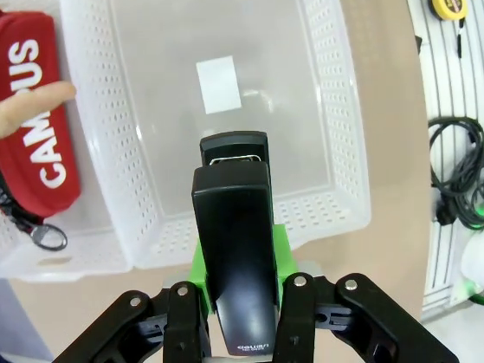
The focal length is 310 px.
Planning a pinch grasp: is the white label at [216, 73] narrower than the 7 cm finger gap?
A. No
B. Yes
B
